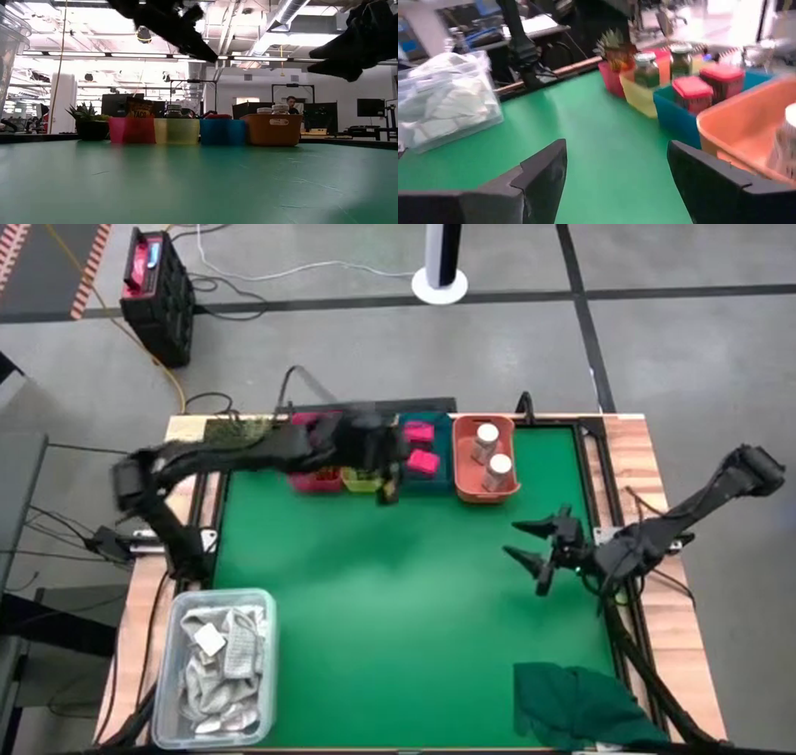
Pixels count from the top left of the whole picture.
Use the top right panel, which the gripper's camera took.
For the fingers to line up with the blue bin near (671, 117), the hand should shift 4.4 inches to the right.
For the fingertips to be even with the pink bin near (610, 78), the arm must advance 17.1 inches.
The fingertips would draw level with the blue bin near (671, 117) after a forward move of 8.9 inches.
